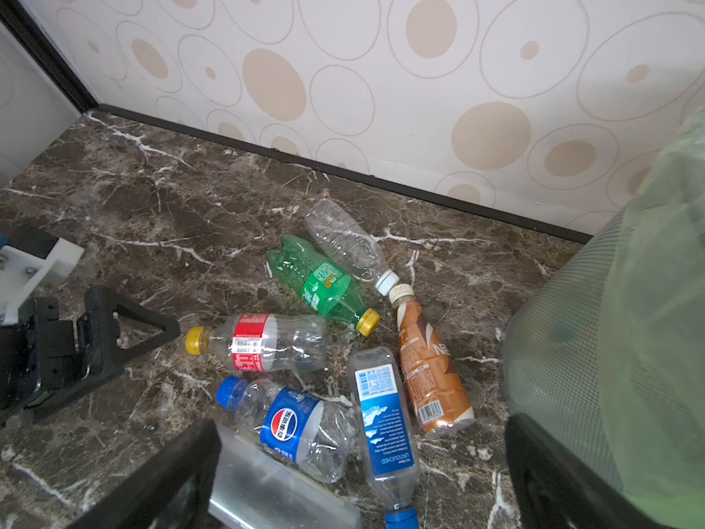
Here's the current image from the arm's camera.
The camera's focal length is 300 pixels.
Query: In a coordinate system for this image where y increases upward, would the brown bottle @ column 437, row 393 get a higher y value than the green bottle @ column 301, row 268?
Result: no
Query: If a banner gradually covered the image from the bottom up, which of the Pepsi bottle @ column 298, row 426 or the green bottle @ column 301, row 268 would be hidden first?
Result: the Pepsi bottle
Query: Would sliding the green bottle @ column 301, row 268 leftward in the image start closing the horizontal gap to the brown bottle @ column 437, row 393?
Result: no
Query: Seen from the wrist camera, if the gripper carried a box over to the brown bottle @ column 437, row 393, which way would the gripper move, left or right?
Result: right
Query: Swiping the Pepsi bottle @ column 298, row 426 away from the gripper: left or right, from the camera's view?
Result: left
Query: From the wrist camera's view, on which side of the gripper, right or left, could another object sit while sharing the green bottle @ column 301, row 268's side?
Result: left
